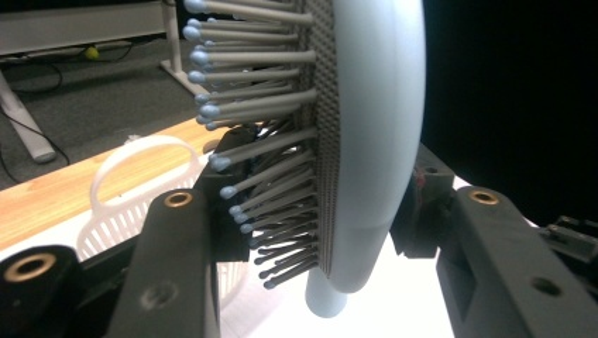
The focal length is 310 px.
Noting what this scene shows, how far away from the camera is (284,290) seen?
31.3cm

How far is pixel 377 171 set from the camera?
0.065 metres

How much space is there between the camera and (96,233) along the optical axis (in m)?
0.230

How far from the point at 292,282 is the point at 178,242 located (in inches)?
11.01

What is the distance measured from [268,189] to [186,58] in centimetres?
198.0

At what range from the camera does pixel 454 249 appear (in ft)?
0.256

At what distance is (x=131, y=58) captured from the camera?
172.2 centimetres

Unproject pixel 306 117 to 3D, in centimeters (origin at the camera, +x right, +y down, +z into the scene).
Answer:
(0.2, -1.3, 7.5)

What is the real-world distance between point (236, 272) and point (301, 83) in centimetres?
25.9

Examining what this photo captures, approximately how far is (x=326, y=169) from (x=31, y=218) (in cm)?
39.9

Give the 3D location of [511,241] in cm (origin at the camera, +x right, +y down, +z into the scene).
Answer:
(4.4, 1.5, 6.3)

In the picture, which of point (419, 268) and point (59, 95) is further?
point (59, 95)

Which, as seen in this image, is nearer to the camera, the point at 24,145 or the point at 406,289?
the point at 406,289

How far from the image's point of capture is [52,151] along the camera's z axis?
1133mm

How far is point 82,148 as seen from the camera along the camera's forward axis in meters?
1.207

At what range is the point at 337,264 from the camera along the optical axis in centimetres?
8.8

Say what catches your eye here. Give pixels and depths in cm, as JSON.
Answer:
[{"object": "hairbrush", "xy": [367, 133], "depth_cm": 6.1}]

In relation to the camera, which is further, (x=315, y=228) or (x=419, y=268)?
(x=419, y=268)
